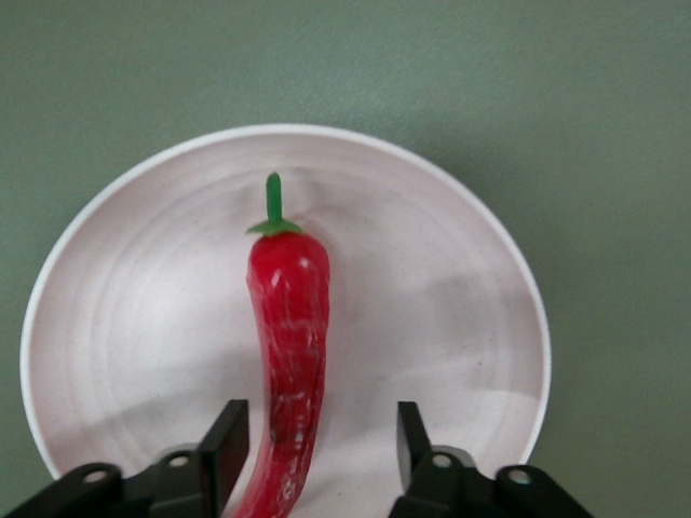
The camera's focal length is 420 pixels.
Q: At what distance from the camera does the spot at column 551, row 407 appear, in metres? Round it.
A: 0.19 m
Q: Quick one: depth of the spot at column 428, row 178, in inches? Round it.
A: 6 in
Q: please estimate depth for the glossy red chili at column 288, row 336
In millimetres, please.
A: 148 mm
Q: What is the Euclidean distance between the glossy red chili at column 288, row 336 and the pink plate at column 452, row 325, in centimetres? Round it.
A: 7 cm
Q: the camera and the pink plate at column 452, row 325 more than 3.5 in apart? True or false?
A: True
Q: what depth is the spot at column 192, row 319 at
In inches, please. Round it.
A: 7 in
